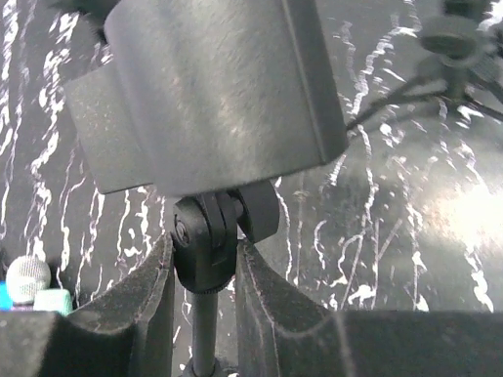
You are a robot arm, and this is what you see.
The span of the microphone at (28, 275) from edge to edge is 50 millimeters.
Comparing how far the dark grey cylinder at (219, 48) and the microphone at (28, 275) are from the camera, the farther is the microphone.
